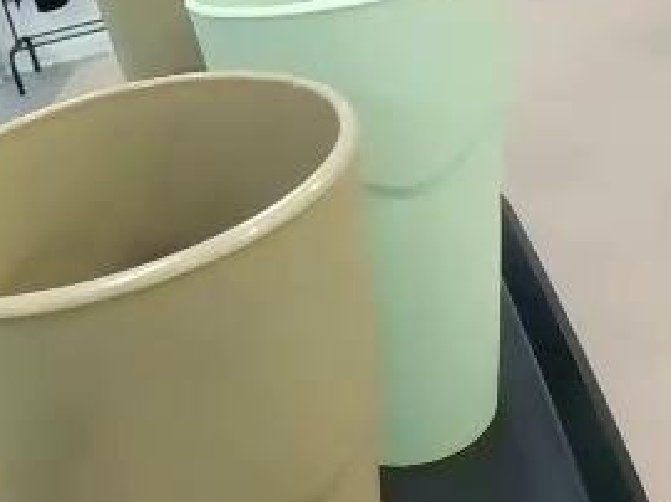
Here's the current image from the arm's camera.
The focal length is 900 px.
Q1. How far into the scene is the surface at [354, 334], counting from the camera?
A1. approximately 5.5 inches

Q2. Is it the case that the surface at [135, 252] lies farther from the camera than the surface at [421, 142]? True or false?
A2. false

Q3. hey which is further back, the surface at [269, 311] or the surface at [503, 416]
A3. the surface at [503, 416]

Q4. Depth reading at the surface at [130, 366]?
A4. approximately 4.5 inches

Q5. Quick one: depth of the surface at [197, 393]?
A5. approximately 4.7 inches

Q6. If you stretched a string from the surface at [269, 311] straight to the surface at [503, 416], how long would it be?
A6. approximately 8.1 inches

